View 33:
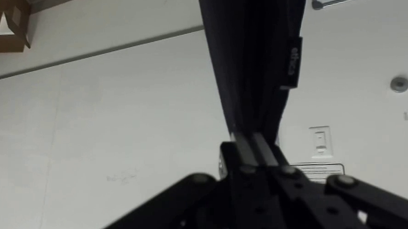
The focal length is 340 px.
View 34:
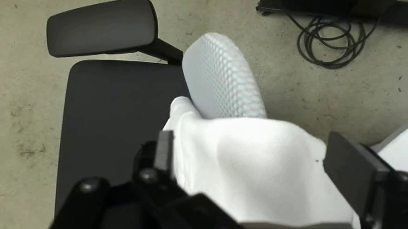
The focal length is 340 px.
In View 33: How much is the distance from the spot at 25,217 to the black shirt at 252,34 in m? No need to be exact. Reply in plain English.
I'd say 2.0 m.
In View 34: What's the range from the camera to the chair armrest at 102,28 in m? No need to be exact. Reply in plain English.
Somewhere near 0.6 m.
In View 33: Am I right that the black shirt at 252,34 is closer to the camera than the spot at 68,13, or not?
Yep
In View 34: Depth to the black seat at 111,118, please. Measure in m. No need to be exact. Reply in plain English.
Close to 0.8 m.
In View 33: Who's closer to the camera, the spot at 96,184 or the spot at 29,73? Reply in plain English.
The spot at 96,184 is closer.
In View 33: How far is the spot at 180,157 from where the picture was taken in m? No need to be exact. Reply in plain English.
The spot at 180,157 sits about 1.5 m away.
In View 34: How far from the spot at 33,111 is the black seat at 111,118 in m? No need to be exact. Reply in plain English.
Best guess: 0.7 m.
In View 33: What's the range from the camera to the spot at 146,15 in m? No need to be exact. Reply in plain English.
About 1.8 m from the camera.
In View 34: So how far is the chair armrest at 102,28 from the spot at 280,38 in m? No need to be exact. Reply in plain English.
Looks like 0.8 m.
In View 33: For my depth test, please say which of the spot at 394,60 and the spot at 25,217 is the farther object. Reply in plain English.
The spot at 25,217 is further.
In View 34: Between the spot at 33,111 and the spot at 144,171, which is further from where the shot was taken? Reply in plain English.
It's the spot at 33,111.
